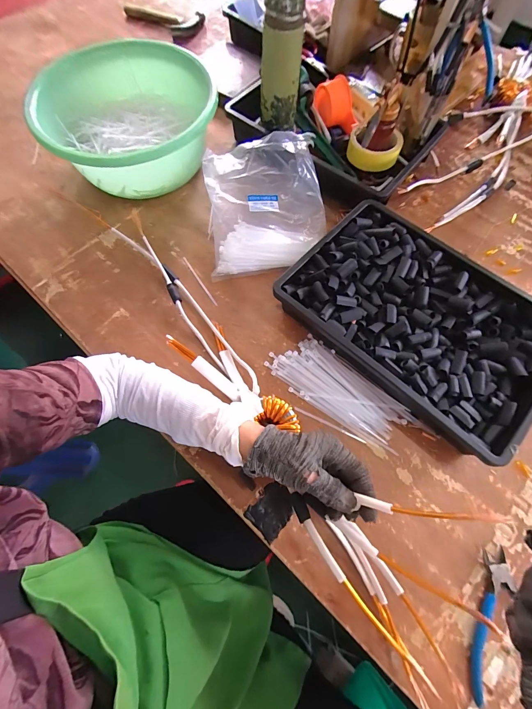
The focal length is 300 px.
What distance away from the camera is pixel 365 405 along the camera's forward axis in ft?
1.412

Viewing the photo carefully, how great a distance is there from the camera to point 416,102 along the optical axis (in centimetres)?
52.2

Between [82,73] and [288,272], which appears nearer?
[288,272]

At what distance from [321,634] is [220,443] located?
96.1 cm

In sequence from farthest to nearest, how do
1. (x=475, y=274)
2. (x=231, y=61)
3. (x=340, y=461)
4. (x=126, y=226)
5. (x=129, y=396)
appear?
(x=231, y=61) > (x=126, y=226) > (x=475, y=274) > (x=129, y=396) > (x=340, y=461)

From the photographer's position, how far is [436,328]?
1.446 feet

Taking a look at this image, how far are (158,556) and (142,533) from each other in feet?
0.150

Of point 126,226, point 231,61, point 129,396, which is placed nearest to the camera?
point 129,396

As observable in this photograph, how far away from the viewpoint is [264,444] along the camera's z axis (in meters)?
0.316

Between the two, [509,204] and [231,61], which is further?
[231,61]

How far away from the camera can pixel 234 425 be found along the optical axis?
0.334 meters

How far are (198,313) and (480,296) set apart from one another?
0.435 meters

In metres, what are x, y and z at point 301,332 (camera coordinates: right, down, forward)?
(0.056, -0.036, 0.481)

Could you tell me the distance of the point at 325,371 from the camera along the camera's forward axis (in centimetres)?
45.4

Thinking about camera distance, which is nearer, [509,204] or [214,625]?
[214,625]

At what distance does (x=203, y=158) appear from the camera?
1.740 ft

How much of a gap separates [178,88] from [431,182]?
0.523 meters

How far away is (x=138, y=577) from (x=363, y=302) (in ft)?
1.632

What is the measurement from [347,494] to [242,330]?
286mm

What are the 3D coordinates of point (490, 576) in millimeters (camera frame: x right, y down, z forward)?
(267, 264, 359)

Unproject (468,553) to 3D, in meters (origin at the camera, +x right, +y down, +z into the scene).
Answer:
(0.251, 0.247, 0.374)

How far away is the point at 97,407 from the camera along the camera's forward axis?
33.8cm

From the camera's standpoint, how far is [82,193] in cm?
59.1
